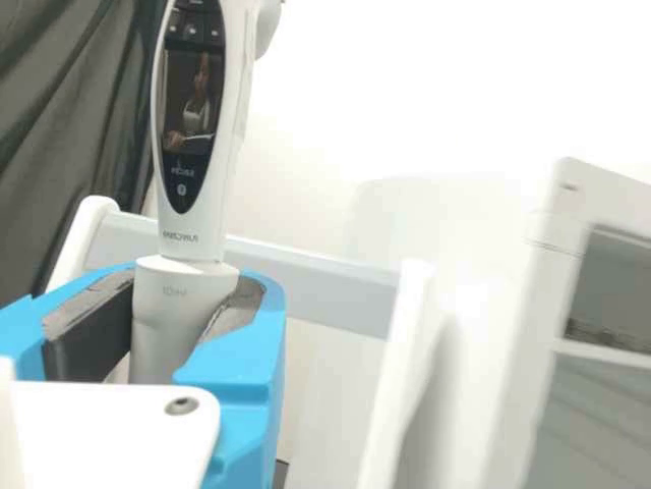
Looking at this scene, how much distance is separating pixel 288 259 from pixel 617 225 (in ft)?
0.73

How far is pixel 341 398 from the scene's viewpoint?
1.623 feet

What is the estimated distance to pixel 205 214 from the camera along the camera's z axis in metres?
0.11

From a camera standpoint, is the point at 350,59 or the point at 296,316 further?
the point at 350,59

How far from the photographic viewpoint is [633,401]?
19.44 inches

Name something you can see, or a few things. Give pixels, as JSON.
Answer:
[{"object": "pipette", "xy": [235, 132]}]

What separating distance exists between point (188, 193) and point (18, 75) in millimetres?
1114

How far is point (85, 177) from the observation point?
3.578 feet

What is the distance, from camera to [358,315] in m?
0.32

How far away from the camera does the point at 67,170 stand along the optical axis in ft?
3.50

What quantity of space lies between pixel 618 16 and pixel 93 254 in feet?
2.60

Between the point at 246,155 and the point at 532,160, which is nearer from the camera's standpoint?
the point at 532,160

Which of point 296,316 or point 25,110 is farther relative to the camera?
point 25,110

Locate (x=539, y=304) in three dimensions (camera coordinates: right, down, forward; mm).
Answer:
(131, 37, 279)

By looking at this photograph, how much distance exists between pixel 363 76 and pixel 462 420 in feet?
3.01

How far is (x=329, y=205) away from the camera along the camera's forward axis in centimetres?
109.2

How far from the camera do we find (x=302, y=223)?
1.11 meters

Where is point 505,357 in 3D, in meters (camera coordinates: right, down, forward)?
(0.111, 0.071, 0.282)
